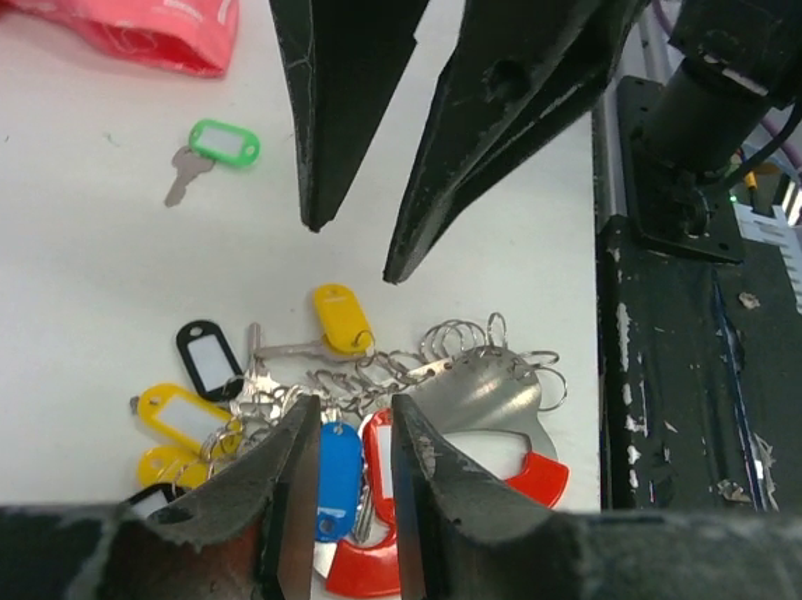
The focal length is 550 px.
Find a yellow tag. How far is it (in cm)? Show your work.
Location: (346, 327)
Edges: (322, 326), (363, 312)
Span in pixels = √((363 - 322)² + (326 - 312)²) = 43 px
Real span ≈ 2.2 cm
Depth = focal length · real span / span in pixels = 550 · 2.2 / 43 = 28.1 cm
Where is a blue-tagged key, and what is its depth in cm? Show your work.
Location: (340, 441)
Edges: (336, 539), (343, 424)
Span in pixels = √((343 - 336)² + (539 - 424)²) = 115 px
Real span ≈ 4.7 cm
Depth = focal length · real span / span in pixels = 550 · 4.7 / 115 = 22.5 cm
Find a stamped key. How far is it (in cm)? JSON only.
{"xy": [188, 161], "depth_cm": 33.0}
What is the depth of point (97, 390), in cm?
23.9
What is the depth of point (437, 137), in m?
0.116
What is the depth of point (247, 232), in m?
0.304
